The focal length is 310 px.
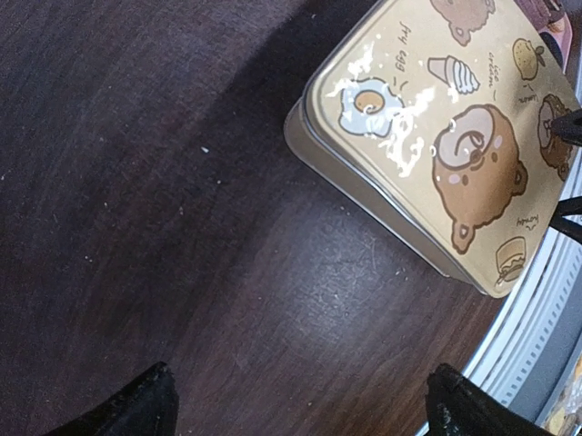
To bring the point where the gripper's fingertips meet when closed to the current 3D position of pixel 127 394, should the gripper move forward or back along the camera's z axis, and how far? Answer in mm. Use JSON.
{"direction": "back", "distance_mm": 25}

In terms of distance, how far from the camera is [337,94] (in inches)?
4.92

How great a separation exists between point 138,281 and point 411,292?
0.19 m

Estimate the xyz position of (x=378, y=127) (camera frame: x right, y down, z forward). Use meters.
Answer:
(0.036, -0.045, 0.131)

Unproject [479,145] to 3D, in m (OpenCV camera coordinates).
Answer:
(0.103, -0.047, 0.150)

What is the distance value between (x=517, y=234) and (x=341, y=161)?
0.13 m

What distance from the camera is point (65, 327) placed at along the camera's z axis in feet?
0.53

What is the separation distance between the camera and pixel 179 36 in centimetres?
16.1

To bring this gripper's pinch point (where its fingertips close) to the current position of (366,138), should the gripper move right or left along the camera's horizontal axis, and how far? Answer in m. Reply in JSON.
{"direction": "right", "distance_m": 0.029}

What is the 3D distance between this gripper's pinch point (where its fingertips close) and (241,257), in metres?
0.11

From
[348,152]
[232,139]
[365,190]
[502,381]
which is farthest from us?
[502,381]

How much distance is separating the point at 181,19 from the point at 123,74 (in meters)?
0.05

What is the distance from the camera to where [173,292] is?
17.9cm

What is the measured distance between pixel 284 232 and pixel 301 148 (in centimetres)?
5.4

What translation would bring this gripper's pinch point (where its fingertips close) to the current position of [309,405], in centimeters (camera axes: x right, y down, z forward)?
(0.7, 8.5, 11.6)

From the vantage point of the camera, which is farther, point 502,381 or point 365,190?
point 502,381

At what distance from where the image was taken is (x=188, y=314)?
0.18m

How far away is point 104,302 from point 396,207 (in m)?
0.18

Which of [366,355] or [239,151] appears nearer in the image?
[239,151]

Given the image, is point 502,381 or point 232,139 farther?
point 502,381

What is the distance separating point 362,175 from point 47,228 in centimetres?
19.6

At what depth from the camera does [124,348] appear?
174 mm

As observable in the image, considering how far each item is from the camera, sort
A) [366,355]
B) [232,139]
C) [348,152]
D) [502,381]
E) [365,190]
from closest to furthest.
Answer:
[348,152] → [365,190] → [232,139] → [366,355] → [502,381]

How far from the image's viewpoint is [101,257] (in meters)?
0.17

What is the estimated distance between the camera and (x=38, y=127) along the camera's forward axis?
14.5 centimetres

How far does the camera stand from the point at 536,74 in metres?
0.15

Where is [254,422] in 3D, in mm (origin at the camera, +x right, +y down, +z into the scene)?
(-34, 150, 201)
